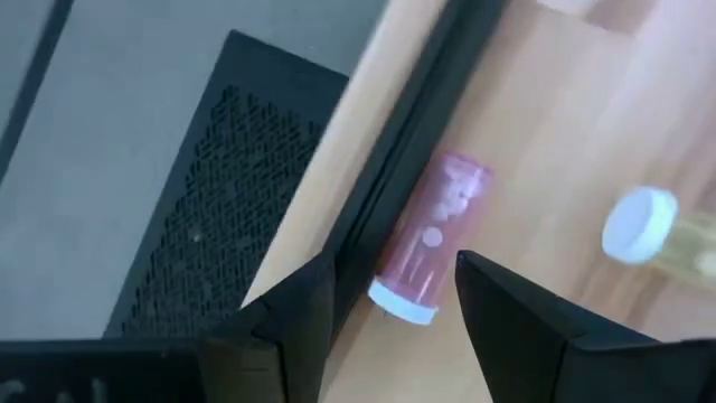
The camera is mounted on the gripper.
As the camera sees it, on which side, right or left, is the pink bottle @ (411, 279) free to be touched without a sideways swipe also catching the white cap @ (642, 216)?
Left
Would a small move of the gripper to the camera's right take it farther from the white-capped yellow bottle @ (657, 236)?
No
With x set to the pink bottle @ (411, 279)'s center column, would img[:, :x] contain the white cap @ (642, 216)'s center?
No
